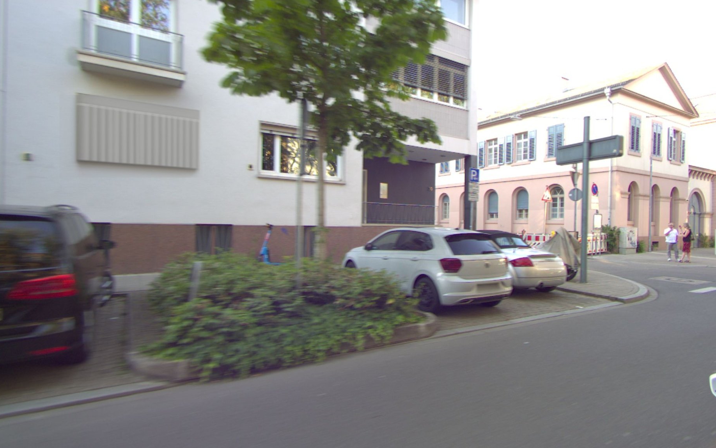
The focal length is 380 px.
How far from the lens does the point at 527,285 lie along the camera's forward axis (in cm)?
917

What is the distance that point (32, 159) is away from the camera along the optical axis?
8.29 m

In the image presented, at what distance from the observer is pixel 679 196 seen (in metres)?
25.6

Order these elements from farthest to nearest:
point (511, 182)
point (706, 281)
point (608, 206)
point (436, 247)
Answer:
point (511, 182)
point (608, 206)
point (706, 281)
point (436, 247)

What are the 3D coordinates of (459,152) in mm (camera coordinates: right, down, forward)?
(4079, -2765, 15399)

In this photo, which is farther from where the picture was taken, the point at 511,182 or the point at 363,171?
the point at 511,182

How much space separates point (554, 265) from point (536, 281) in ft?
2.03

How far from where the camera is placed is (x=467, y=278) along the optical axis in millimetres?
6213

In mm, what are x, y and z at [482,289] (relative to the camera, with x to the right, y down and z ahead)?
(2076, 1047, 6385)

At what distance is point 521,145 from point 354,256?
88.6 ft

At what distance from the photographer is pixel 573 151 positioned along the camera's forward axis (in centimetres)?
1045

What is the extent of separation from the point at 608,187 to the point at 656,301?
15924 mm

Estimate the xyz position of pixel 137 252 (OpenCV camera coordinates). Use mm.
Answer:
(-5353, 673, 9321)

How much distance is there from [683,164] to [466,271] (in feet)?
93.7

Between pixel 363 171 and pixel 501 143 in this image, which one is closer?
pixel 363 171

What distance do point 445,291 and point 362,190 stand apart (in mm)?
9729

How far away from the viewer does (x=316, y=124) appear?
5.97 metres

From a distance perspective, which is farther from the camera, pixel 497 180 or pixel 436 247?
pixel 497 180

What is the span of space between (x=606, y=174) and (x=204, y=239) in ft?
69.8

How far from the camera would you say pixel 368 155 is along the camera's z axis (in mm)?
7392

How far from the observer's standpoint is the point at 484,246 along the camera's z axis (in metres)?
6.62

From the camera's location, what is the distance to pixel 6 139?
317 inches

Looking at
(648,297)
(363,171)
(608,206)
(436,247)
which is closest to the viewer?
(436,247)
